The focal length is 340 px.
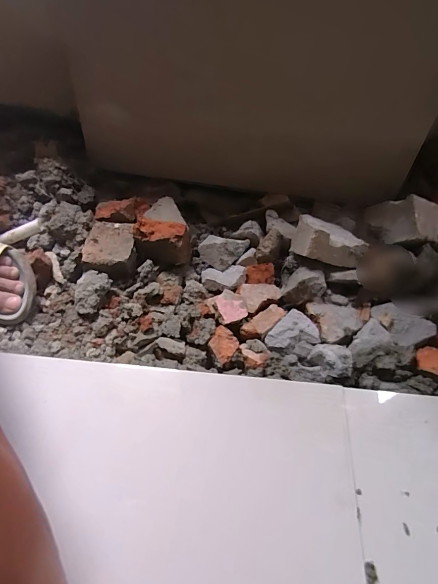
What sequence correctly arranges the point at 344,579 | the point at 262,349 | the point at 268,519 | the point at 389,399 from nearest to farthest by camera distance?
1. the point at 344,579
2. the point at 268,519
3. the point at 389,399
4. the point at 262,349

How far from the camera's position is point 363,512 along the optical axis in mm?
349

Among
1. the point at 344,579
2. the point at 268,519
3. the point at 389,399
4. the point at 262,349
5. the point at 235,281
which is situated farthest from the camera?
the point at 235,281

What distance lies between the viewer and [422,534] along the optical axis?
34.1 centimetres

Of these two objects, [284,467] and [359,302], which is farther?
[359,302]

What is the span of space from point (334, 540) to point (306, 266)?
36.8cm

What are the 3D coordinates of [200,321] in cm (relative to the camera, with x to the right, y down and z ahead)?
(-2.8, 4.3, 50.7)

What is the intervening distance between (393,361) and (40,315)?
518 mm

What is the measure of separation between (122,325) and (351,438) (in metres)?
0.34

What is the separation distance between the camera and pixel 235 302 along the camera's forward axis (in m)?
0.52

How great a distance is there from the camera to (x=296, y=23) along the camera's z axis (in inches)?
20.02

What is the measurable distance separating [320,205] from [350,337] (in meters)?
0.28

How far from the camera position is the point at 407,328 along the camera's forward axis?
20.15 inches

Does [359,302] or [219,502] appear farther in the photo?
[359,302]

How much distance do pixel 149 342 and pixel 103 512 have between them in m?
0.21

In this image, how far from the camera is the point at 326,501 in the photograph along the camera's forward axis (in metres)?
0.36

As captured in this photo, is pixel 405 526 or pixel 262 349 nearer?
pixel 405 526

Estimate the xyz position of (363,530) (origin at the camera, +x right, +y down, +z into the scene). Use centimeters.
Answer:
(14.4, 23.6, 34.0)

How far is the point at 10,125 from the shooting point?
0.72 metres

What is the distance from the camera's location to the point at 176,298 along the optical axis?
548 mm

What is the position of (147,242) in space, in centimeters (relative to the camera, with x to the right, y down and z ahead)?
(-11.6, -8.1, 55.4)

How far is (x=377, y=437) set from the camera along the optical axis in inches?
15.35
